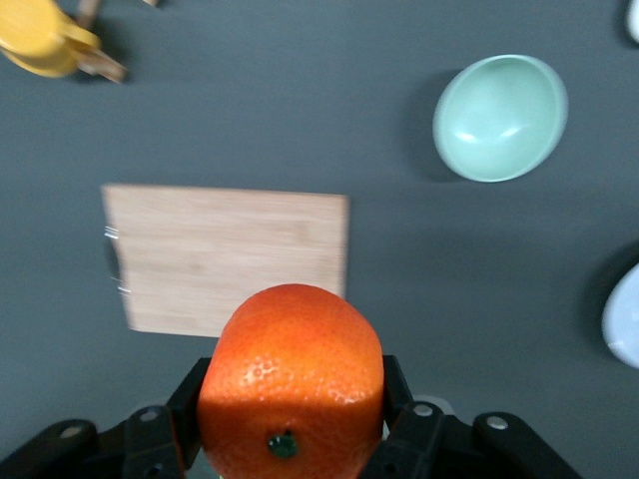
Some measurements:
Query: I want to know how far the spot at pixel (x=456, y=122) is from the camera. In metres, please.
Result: 0.464m
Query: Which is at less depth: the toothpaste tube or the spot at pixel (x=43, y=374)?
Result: I can't find the toothpaste tube in this picture.
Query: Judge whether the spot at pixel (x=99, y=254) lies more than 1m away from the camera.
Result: no
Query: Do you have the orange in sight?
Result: yes
